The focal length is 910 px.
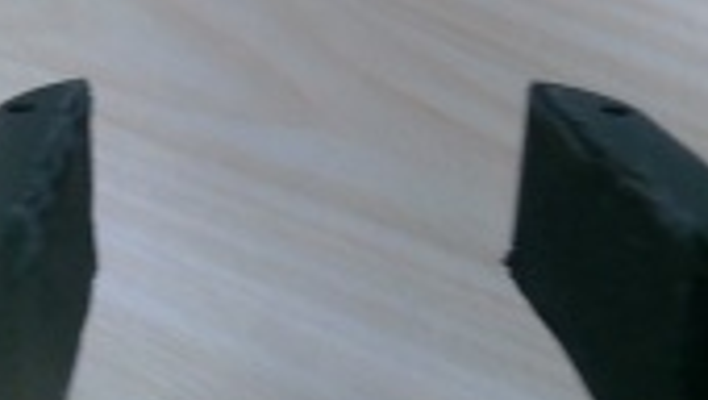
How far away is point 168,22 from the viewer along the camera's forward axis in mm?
187

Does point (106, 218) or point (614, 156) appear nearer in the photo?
point (614, 156)

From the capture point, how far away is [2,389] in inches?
2.81

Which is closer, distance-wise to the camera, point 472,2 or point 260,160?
point 260,160

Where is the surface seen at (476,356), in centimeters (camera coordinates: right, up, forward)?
(2.0, -2.6, 16.3)

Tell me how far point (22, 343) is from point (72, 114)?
0.03 m

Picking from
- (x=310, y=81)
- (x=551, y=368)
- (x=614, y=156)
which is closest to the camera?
(x=614, y=156)

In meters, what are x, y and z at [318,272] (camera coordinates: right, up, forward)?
(-0.007, -0.013, 0.166)

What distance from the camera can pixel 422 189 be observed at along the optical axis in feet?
0.58

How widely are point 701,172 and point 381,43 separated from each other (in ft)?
0.37

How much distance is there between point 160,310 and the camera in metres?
0.16

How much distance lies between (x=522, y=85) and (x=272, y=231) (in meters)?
0.06

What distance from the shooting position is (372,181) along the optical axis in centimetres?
17.6

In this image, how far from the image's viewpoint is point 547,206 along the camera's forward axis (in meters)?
0.10

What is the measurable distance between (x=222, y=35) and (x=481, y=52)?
5.4 cm

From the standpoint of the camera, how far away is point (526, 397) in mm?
161

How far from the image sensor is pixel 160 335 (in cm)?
15.8

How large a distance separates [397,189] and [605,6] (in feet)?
0.22

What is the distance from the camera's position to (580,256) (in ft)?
0.30

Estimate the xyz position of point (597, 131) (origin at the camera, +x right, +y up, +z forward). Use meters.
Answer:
(0.023, 0.007, 0.092)

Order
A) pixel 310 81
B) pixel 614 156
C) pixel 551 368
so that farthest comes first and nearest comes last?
pixel 310 81, pixel 551 368, pixel 614 156

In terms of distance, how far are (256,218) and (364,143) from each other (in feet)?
0.09

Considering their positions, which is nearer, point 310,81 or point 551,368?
point 551,368
